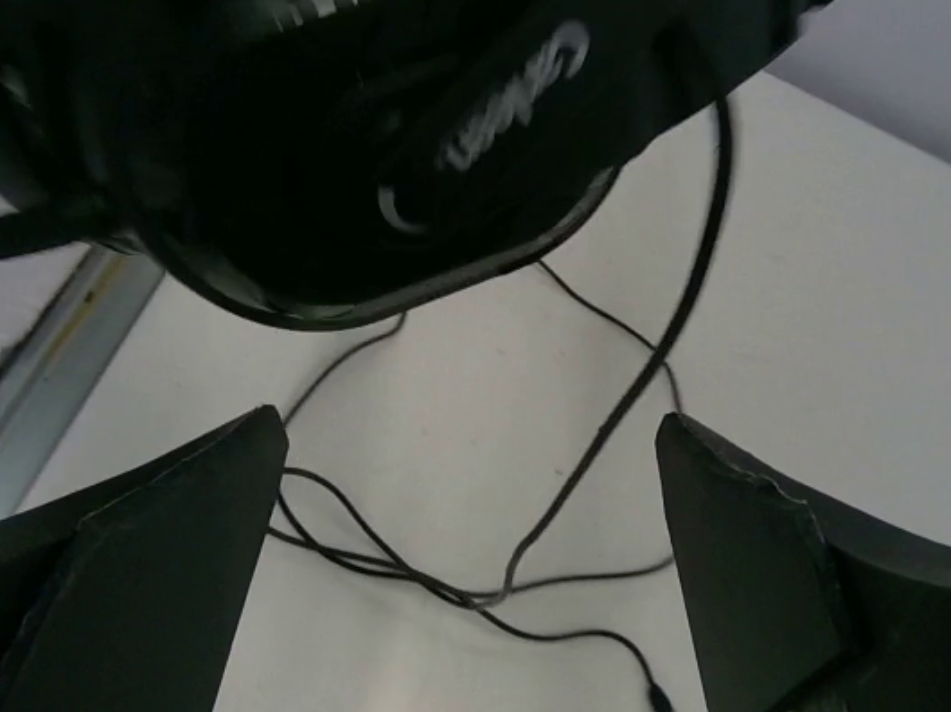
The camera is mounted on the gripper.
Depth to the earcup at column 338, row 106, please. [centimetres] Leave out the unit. 8.8
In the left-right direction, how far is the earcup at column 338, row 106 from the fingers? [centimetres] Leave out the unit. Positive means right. -1.4
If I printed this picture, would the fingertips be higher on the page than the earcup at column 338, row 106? no
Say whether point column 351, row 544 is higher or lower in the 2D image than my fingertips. lower
